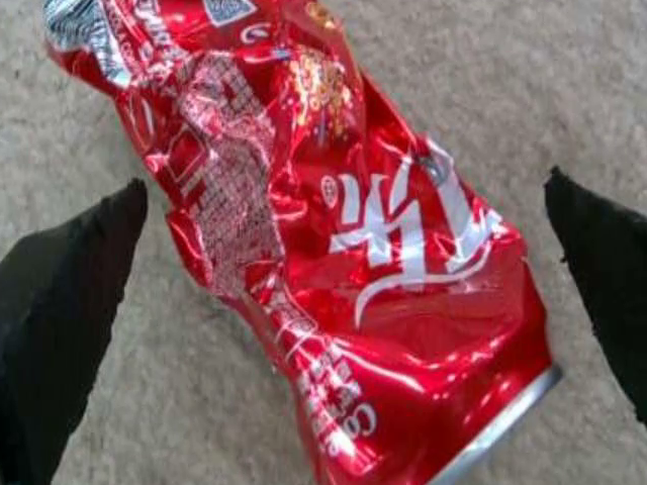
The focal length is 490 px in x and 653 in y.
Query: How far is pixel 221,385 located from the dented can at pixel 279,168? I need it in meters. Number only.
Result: 0.053
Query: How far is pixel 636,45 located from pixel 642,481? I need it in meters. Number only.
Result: 0.094
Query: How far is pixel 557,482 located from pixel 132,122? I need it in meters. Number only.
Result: 0.127
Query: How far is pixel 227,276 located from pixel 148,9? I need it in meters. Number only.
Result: 0.050
